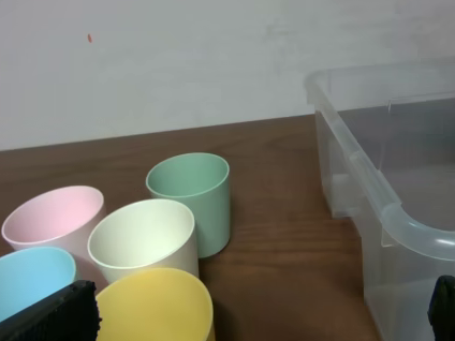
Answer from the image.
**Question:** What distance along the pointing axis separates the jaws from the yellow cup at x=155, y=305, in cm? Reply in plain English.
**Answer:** The fingertips would draw level with the yellow cup at x=155, y=305 after a forward move of 9.5 centimeters.

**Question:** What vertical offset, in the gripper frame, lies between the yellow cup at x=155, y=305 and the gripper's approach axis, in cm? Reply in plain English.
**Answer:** According to the wrist camera, the yellow cup at x=155, y=305 sits relative to the claw's center line at 10.5 centimeters down.

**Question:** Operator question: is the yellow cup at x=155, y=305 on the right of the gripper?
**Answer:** no

